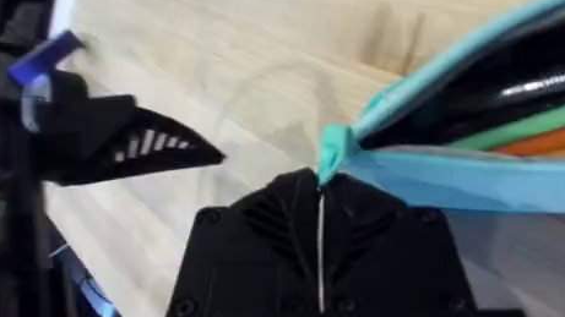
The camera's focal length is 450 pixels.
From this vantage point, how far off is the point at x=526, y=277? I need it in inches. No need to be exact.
About 10 inches.
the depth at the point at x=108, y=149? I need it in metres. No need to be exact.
About 0.26 metres.
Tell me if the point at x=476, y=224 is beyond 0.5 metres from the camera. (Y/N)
N.
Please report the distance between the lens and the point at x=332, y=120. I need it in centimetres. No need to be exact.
About 35 centimetres.
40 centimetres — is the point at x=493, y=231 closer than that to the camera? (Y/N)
Y.
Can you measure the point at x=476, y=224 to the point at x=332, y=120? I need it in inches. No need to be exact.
About 5 inches.
